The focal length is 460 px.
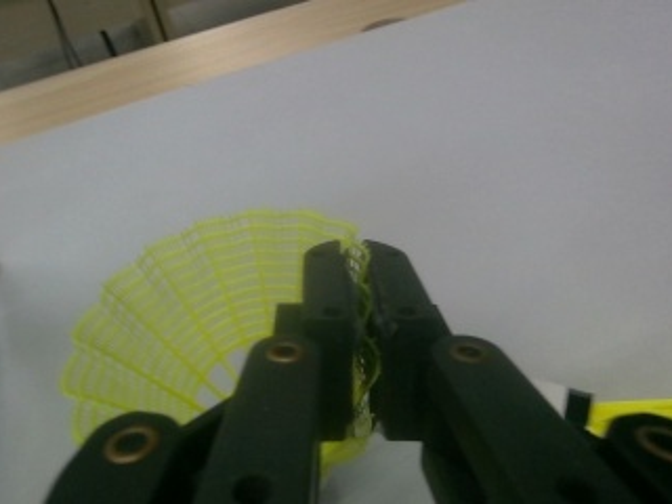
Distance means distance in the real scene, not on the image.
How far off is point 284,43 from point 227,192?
173 mm

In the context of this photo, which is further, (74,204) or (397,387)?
(74,204)

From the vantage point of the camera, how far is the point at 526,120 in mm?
237

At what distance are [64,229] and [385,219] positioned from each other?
149 millimetres

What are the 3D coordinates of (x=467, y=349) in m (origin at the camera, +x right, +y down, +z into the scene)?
(0.021, 0.016, 0.074)

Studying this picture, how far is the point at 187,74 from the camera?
0.317m

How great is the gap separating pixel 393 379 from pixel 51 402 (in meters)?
0.141

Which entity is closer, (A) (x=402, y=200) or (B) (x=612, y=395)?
(B) (x=612, y=395)

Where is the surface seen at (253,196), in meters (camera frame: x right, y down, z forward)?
(-0.039, -0.026, 0.214)

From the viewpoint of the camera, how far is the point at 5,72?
1.419 meters

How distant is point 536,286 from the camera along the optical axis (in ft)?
0.589

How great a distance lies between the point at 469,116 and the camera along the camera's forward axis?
24.1 cm

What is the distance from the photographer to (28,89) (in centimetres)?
31.7

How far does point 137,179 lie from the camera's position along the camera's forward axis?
0.734ft

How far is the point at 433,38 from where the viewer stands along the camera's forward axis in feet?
0.942

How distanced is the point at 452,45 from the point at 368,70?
0.185 ft

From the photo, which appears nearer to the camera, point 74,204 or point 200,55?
point 74,204
